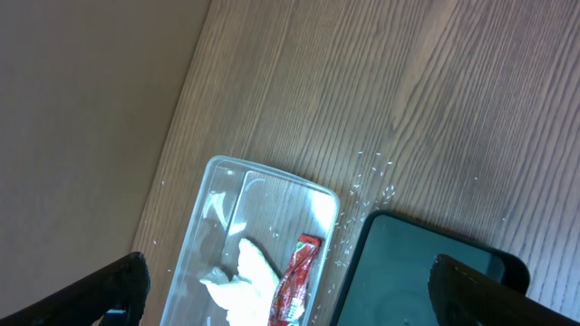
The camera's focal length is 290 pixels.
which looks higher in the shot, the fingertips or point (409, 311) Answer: the fingertips
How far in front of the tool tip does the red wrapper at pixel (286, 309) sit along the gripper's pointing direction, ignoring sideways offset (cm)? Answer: 21.3
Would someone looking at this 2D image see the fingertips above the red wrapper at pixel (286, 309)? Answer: yes
